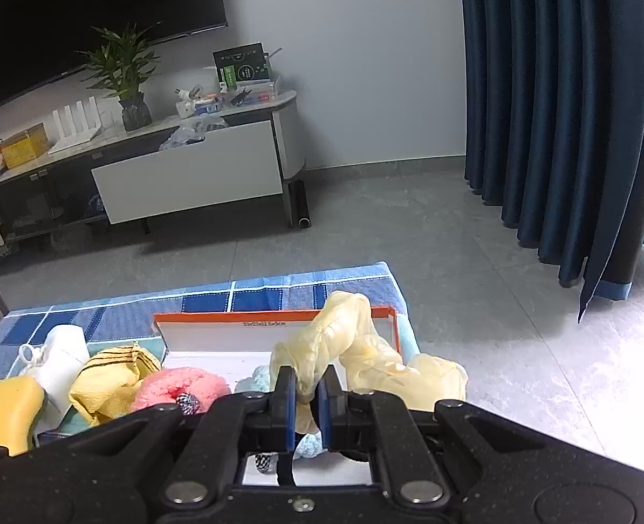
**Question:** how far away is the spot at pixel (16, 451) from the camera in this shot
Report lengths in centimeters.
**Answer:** 23.6 cm from the camera.

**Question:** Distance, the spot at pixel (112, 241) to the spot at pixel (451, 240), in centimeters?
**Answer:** The distance is about 132.3 cm.

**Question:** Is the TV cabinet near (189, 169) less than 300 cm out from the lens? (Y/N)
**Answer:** Y

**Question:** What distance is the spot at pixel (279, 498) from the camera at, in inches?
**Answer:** 2.1 in from the camera.

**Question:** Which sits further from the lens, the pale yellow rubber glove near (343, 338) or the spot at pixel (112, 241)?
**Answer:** Probably the spot at pixel (112, 241).

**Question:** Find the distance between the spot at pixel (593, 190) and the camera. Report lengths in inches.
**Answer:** Maybe 32.3 in.

